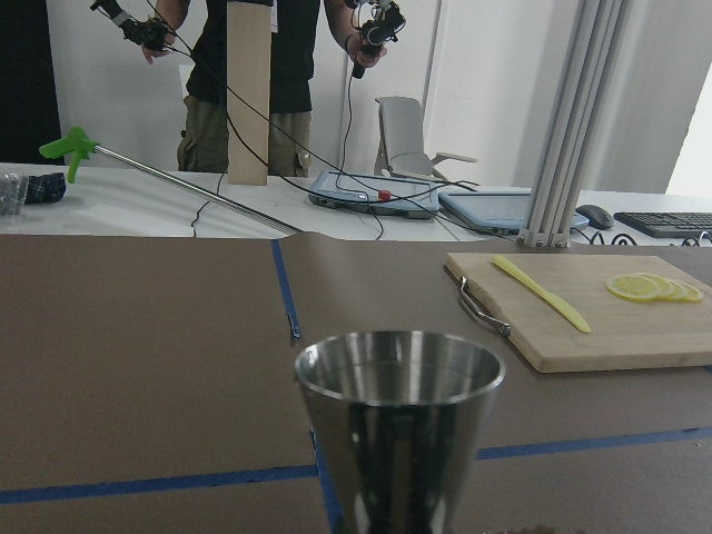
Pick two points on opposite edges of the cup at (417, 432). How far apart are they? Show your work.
Actual size ~ 6.0 cm
Endpoints: (315, 432), (481, 432)
Apparent size = 481 - 315 = 166 px
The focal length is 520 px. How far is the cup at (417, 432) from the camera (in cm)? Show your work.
Distance = focal length * actual size / apparent size = 520 * 6.0 / 166 = 18.8 cm
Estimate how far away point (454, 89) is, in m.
2.627
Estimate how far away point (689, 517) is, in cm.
33.7
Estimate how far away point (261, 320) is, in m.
0.503
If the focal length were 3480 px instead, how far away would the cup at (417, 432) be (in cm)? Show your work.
Distance = focal length * actual size / apparent size = 3480 * 6.0 / 166 = 125.8 cm
